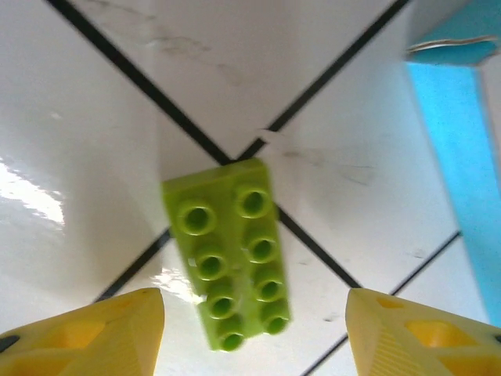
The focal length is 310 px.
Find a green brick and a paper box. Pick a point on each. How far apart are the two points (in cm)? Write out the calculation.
Green brick: pixel (231, 262), depth ≈ 9.9 cm
Paper box: pixel (458, 172), depth ≈ 11.1 cm
Difference in the image plane ≈ 8.7 cm
Depth difference = 11.1 − 9.9 = 1.2 cm
Straight-line distance = √(difference in the image plane² + depth difference²) = √(8.7² + 1.2²) = 8.8 cm
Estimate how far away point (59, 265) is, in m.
0.092
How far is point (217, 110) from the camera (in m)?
0.088
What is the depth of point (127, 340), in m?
0.070
